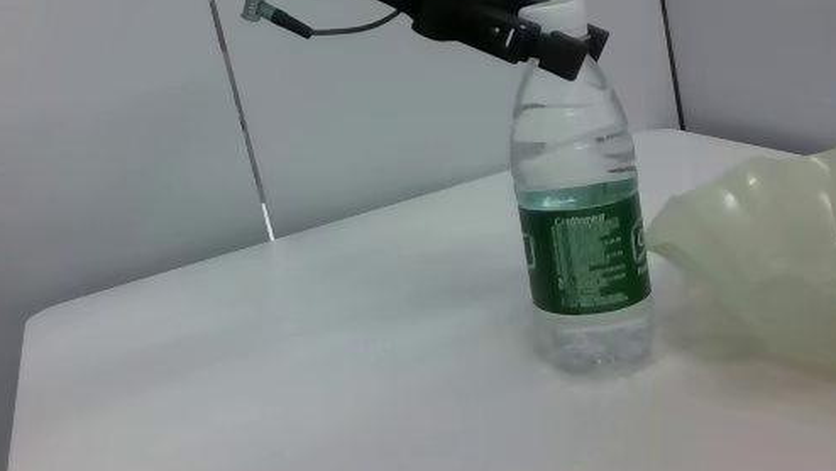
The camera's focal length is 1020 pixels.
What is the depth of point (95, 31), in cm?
83.4
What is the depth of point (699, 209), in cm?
56.7
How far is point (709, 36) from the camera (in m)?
0.89
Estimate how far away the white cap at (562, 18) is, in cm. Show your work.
Actual size ≈ 2.6 cm
Endpoints: (530, 21), (586, 17)
Size in the image = √((586 − 530)² + (21 − 17)²) = 56 px
Distance = focal length × actual size ÷ size in the image = 1020 × 2.6 ÷ 56 = 47.4 cm
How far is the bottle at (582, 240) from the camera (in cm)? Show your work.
Actual size ≈ 14.4 cm
Endpoints: (563, 80), (598, 371)
Size in the image = √((598 − 563)² + (371 − 80)²) = 293 px
Distance = focal length × actual size ÷ size in the image = 1020 × 14.4 ÷ 293 = 50.1 cm
